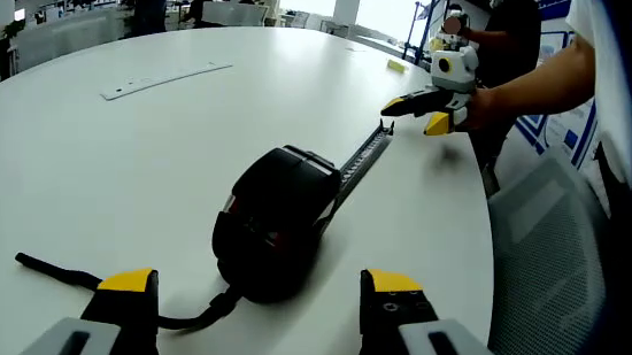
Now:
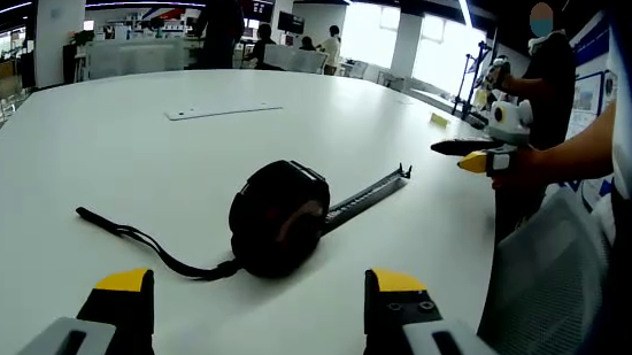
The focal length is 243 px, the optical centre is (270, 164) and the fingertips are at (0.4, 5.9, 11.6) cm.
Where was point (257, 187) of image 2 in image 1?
[249, 197]
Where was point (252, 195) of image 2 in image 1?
[242, 211]
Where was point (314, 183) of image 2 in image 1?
[329, 178]
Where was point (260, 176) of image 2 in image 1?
[249, 179]
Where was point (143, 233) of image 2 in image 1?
[95, 278]
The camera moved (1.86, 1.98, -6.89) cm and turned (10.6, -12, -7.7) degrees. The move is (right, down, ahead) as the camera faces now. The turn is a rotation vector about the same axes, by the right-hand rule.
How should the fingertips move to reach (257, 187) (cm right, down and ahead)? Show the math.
Match in image 1: (249, 197)
Lens distortion: small
Without the rotation = (249, 197) rotated by (-10.6, 12, 7.7) degrees = (293, 245)
Parallax in y = 245 − 187 = 58 px
Pixels from centre = 245 − 164 = 81 px
Depth = (focal length × move down − pixels from centre × move ahead) ÷ parallax = (243 × 1.98 − 81 × (-6.89)) ÷ 58 = (481.14 − (-558.09)) ÷ 58 = 1039.23 ÷ 58 = 17.9 cm
Right of the camera = (x − centre x) × depth ÷ focal length = (257 − 270) × 17.9 ÷ 243 = -1.0 cm
Down from the camera = (y − centre y) × depth ÷ focal length = (187 − 164) × 17.9 ÷ 243 = 1.7 cm
Offset = (right, down, depth) − fingertips = (-1.0, 1.7, 17.9) − (0.4, 5.9, 11.6) = (-1.4, -4.2, 6.3) cm
Between the fingers? no
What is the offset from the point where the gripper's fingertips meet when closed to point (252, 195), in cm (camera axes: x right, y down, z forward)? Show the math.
Match in image 1: (242, 211)
Lens distortion: small
Without the rotation = (242, 211) rotated by (-10.6, 12, 7.7) degrees = (283, 259)
Parallax in y = 259 − 195 = 64 px
Pixels from centre = 259 − 164 = 95 px
Depth = (focal length × move down − pixels from centre × move ahead) ÷ parallax = (243 × 1.98 − 95 × (-6.89)) ÷ 64 = (481.14 − (-654.55)) ÷ 64 = 1135.69 ÷ 64 = 17.7 cm
Right of the camera = (x − centre x) × depth ÷ focal length = (252 − 270) × 17.7 ÷ 243 = -1.3 cm
Down from the camera = (y − centre y) × depth ÷ focal length = (195 − 164) × 17.7 ÷ 243 = 2.3 cm
Offset = (right, down, depth) − fingertips = (-1.3, 2.3, 17.7) − (0.4, 5.9, 11.6) = (-1.7, -3.6, 6.1) cm
Between the fingers? no
